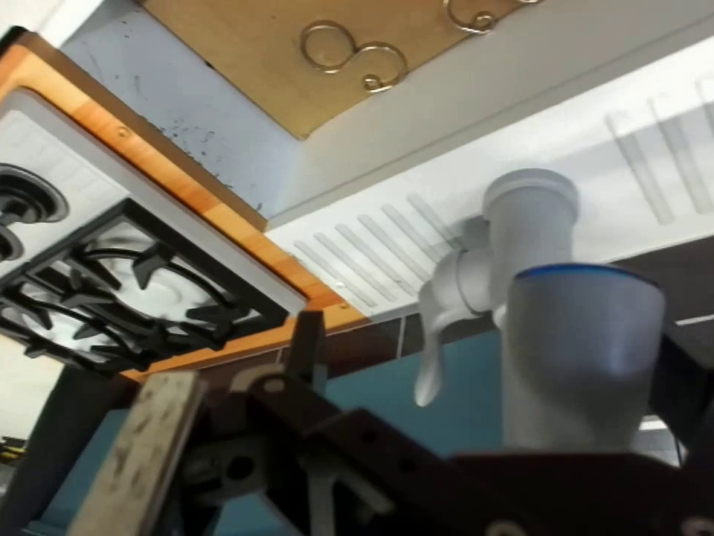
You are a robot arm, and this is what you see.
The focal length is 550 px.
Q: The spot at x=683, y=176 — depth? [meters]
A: Approximately 0.257 meters.
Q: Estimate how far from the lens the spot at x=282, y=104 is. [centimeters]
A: I'd estimate 40.8 centimeters.
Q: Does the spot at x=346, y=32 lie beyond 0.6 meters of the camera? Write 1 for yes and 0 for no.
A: 0
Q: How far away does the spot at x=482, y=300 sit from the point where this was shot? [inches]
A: Looks like 10.6 inches.
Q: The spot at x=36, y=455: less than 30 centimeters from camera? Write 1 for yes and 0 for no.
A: 0
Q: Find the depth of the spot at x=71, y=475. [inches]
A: 21.1 inches or so.
